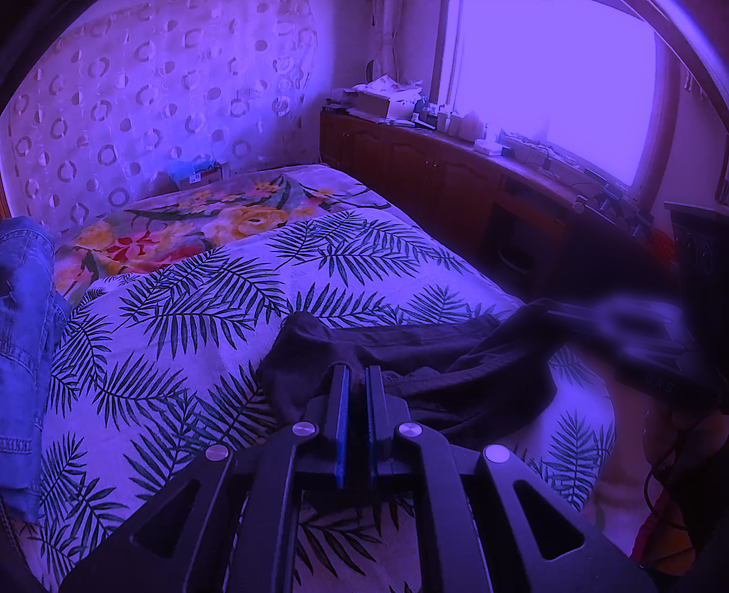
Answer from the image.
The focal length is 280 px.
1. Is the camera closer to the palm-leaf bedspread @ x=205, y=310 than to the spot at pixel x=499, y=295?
yes
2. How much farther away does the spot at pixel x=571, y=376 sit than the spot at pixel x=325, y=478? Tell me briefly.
Estimated 0.166 m.
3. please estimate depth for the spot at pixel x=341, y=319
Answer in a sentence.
The spot at pixel x=341, y=319 sits about 0.264 m away.
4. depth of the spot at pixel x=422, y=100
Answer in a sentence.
It's 1.433 m away.
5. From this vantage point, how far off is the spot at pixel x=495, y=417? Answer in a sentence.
That's 0.191 m.
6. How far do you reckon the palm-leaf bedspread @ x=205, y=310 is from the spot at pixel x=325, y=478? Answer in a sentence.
They're about 0.239 m apart.
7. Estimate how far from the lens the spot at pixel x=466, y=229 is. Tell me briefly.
Approximately 1.294 m.
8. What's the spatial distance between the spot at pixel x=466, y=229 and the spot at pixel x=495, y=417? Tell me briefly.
Just about 1.275 m.
